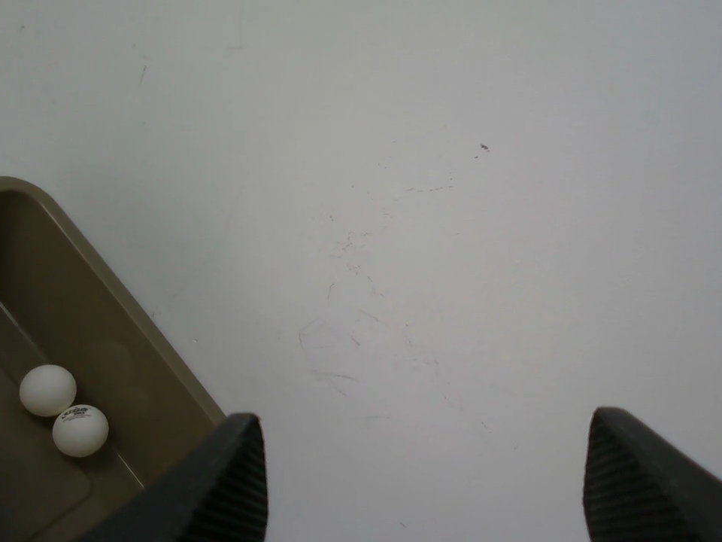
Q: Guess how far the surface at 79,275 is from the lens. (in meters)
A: 0.563 meters
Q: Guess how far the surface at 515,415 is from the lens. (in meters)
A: 0.463 meters
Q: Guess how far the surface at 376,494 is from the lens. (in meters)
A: 0.529 meters
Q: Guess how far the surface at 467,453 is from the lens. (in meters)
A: 0.486 meters
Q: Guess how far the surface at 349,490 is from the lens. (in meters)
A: 0.539 meters
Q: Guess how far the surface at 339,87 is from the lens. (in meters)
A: 0.456 meters
